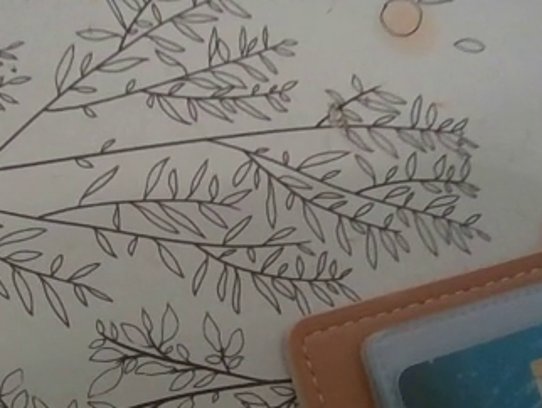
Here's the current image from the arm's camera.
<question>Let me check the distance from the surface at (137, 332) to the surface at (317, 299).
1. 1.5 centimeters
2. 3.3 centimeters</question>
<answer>2</answer>
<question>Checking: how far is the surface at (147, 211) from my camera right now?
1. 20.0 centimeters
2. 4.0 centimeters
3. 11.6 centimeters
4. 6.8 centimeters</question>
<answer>3</answer>
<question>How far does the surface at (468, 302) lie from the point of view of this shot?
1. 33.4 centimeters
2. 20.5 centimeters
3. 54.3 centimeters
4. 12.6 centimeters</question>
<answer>4</answer>
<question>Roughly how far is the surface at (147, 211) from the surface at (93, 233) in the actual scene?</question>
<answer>1.0 centimeters</answer>
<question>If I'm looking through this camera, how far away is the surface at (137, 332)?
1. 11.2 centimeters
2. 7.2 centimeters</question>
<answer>1</answer>
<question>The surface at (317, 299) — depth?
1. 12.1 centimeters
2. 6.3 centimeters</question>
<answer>1</answer>
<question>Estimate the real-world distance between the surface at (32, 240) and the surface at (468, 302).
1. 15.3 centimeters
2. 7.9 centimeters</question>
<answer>2</answer>
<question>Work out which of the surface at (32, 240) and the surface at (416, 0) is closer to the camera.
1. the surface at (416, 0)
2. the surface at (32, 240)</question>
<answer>2</answer>
